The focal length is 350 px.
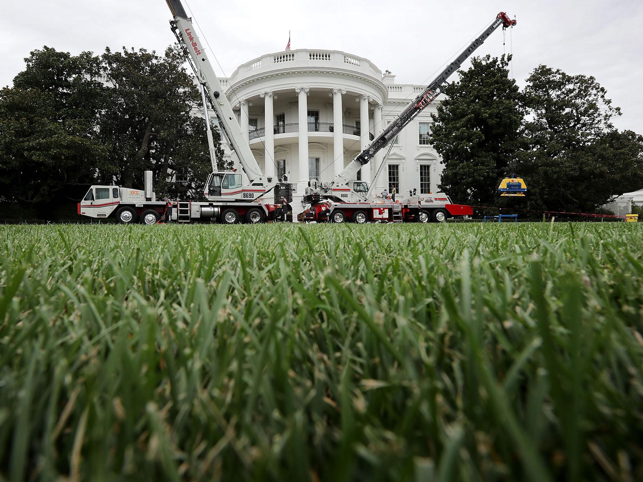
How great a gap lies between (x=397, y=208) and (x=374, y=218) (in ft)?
5.56

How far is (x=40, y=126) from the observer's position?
16.8m

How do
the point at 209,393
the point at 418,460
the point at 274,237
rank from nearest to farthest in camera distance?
the point at 418,460
the point at 209,393
the point at 274,237

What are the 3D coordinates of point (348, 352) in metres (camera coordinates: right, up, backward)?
(0.04, -0.16, -0.51)

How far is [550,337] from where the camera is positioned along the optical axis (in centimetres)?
39

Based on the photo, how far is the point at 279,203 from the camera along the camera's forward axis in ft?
57.0

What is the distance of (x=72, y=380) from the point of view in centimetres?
44

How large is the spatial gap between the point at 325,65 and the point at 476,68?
990 centimetres

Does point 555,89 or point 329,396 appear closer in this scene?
point 329,396

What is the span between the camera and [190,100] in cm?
2207

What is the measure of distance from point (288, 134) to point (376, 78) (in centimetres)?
816

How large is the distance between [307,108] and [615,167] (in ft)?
67.4

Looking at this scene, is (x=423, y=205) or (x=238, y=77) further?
(x=238, y=77)

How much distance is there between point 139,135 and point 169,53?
18.3ft

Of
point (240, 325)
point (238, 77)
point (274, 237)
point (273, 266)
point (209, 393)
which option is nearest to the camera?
point (209, 393)

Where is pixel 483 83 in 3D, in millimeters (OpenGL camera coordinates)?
(9876, 9663, -21611)

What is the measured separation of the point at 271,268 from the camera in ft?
3.62

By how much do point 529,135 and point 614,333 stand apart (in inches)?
1017

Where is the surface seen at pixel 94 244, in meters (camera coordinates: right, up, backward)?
(-1.26, -0.02, -1.86)

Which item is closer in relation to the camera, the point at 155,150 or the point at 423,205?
the point at 423,205

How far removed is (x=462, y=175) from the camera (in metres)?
21.4

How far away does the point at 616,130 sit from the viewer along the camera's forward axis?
21358mm

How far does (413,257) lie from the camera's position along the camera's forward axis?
50.9 inches
